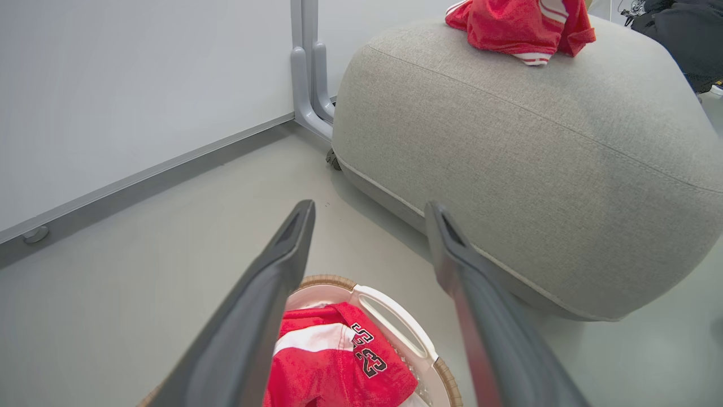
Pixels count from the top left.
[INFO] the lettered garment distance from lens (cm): 30
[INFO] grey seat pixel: x=508, y=142
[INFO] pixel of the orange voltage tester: Can't see any orange voltage tester.
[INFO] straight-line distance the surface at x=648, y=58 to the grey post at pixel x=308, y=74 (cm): 71
